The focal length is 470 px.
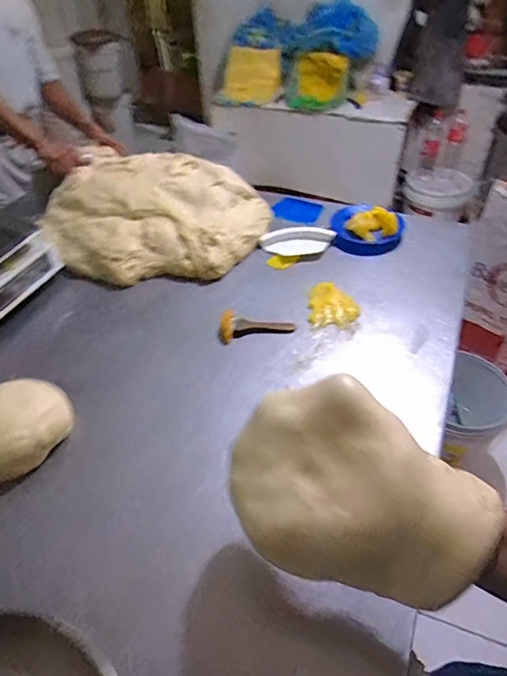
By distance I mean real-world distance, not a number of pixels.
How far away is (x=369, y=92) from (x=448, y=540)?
2.355 meters

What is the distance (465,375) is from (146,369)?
113.6cm

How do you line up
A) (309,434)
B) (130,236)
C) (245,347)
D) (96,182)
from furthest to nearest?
(96,182)
(130,236)
(245,347)
(309,434)

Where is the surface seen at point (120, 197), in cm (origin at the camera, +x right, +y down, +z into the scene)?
(-28.6, -30.0, 100.5)

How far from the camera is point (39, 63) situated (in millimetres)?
1325

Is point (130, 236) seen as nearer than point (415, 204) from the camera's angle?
Yes

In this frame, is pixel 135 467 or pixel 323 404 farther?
pixel 135 467

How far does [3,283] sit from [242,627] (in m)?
0.707

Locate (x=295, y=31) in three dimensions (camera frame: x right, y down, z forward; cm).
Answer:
(19.5, -142.2, 217.7)

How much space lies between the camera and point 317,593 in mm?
528

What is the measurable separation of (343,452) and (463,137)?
2220 mm

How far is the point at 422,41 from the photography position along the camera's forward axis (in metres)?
2.232

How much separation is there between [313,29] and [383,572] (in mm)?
2356

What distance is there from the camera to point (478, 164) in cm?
223.8

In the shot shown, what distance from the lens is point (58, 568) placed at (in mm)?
567

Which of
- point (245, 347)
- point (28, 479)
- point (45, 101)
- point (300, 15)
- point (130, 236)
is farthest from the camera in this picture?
point (300, 15)

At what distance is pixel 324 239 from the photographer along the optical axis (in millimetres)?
1008

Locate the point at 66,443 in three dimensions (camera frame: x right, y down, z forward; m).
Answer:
(-0.279, 0.158, 0.700)

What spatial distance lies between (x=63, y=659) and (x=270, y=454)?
0.980 ft

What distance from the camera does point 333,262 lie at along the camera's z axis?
40.17 inches

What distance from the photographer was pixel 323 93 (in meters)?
2.401

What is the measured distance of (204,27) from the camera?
93.09 inches

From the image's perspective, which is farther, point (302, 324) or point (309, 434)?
point (302, 324)
